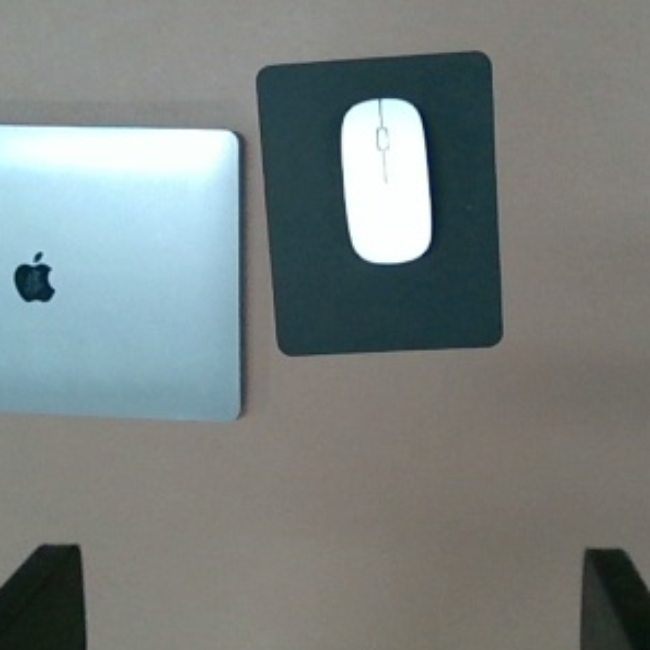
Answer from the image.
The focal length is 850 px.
To set a cup at the far right of the pair in the image, next to which object should it go, the silver laptop or the white mouse? Format: JSON

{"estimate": "the white mouse"}

Suppose a pointer is wrongly resting on the white mouse instead of the silver laptop. To fix it, should it slide right or left in the picture? Format: JSON

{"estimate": "left"}

If a gripper can open just wide enough to grasp the white mouse, can it open wide enough to grasp the silver laptop? Format: JSON

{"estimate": "no"}

Using the usual image convention with the origin at the top-left corner, which has a greater row index: the silver laptop or the white mouse? Format: JSON

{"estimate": "the silver laptop"}

